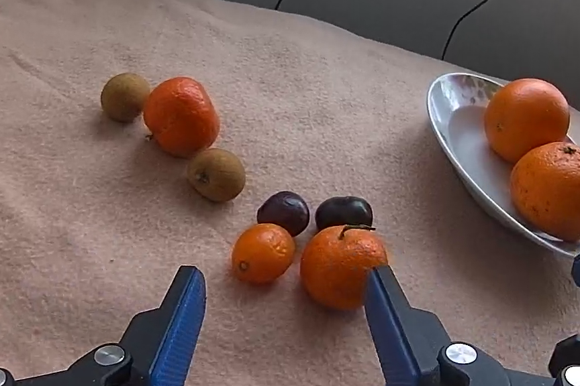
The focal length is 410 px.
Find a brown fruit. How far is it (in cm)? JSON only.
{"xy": [217, 173], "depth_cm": 18.9}
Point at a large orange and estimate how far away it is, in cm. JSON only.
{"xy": [526, 115], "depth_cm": 25.5}
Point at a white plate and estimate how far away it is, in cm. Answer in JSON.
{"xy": [459, 97], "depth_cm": 29.9}
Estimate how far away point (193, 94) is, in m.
0.20
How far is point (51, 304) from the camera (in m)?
0.14
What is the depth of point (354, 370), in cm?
15.4
